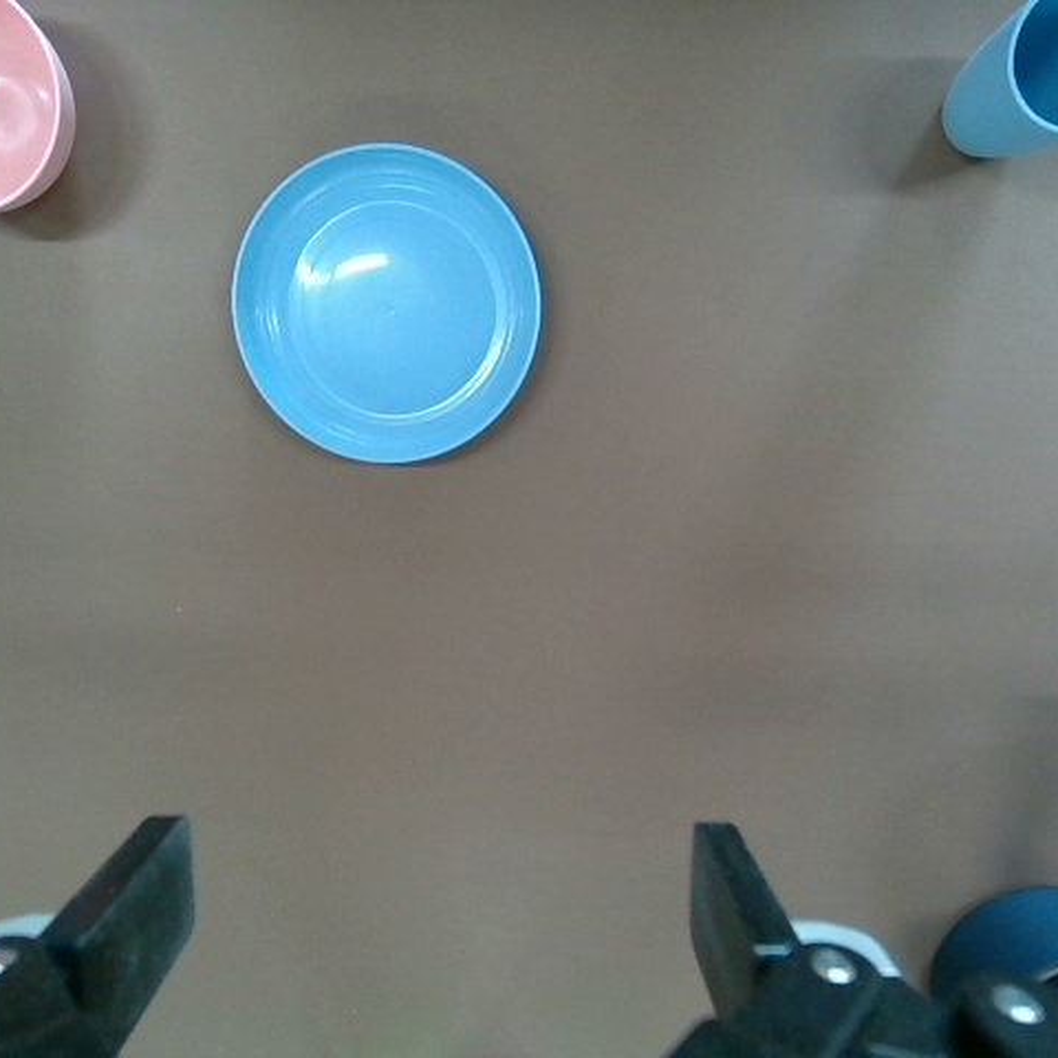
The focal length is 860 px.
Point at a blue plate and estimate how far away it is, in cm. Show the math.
Position in the image: (384, 292)
Endpoints: (275, 191), (496, 413)
Size in the image = √((496 − 275)² + (413 − 191)²) = 313 px
Physical size ≈ 19.9 cm
Distance from the camera = focal length × physical size ÷ size in the image = 860 × 19.9 ÷ 313 = 54.7 cm
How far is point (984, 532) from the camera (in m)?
0.574
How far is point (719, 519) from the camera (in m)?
0.582
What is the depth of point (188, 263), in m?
0.569
